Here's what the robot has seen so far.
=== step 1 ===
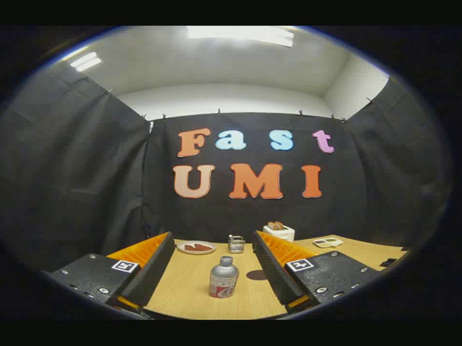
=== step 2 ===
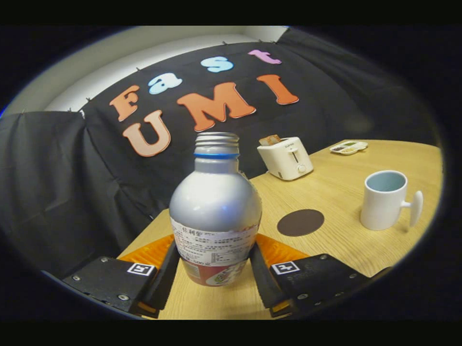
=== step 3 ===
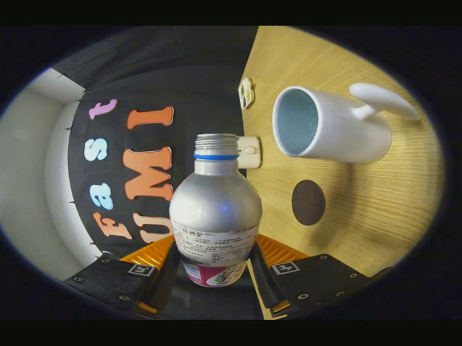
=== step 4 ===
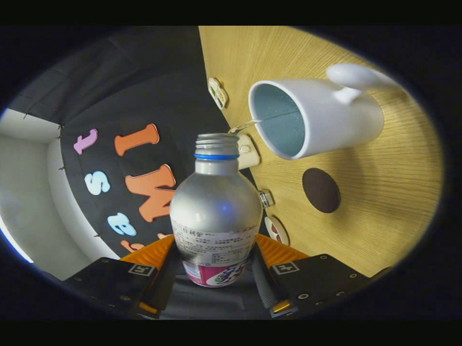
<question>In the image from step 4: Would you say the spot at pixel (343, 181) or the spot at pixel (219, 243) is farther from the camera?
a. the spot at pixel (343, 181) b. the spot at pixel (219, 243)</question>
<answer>a. the spot at pixel (343, 181)</answer>
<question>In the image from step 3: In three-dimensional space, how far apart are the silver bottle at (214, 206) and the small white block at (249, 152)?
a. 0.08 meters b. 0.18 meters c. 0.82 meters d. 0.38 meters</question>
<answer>d. 0.38 meters</answer>
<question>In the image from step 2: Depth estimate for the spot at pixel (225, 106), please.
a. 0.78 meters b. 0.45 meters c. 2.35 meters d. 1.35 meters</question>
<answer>a. 0.78 meters</answer>
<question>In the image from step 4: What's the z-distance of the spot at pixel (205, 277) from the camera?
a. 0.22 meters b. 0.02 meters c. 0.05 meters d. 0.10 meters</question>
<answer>d. 0.10 meters</answer>
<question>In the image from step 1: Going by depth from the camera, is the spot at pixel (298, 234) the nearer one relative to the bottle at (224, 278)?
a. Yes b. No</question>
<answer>b. No</answer>
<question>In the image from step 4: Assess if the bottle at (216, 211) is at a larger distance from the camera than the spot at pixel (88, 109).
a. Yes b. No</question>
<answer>b. No</answer>
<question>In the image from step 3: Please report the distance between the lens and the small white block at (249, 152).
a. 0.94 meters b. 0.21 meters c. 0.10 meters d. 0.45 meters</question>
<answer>d. 0.45 meters</answer>
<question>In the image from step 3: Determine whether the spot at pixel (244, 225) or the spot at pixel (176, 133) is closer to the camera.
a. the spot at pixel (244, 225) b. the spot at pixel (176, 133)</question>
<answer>a. the spot at pixel (244, 225)</answer>
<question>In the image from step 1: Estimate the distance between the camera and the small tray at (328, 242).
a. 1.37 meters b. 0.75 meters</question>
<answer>b. 0.75 meters</answer>
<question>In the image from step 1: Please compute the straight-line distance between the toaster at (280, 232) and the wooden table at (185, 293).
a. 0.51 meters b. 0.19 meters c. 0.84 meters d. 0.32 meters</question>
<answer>a. 0.51 meters</answer>
